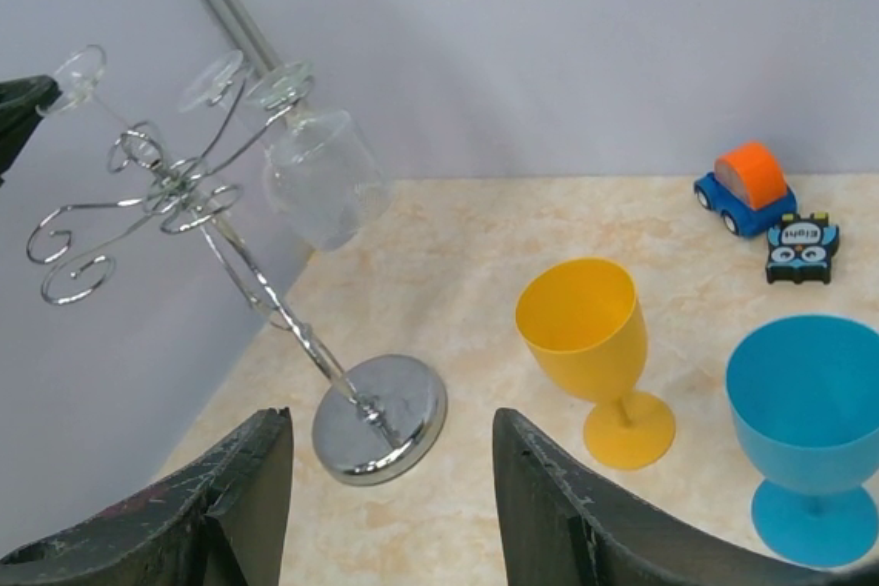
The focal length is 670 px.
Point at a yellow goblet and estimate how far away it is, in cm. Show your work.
Location: (579, 319)
Edge pixels: (559, 386), (647, 342)
Size in pixels = √((647 - 559)² + (386 - 342)²) = 98 px
Physical size ≈ 6.5 cm
Depth = focal length × physical size / size in pixels = 670 × 6.5 / 98 = 44.4 cm
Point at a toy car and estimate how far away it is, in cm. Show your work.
Location: (742, 189)
Edge pixels: (722, 156), (765, 230)
Size in pixels = √((765 - 722)² + (230 - 156)²) = 86 px
Physical size ≈ 8.0 cm
Depth = focal length × physical size / size in pixels = 670 × 8.0 / 86 = 62.3 cm
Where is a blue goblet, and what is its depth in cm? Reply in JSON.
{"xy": [815, 366], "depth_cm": 37.8}
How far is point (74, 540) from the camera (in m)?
0.077
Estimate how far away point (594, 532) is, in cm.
8.0
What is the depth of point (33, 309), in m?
0.723
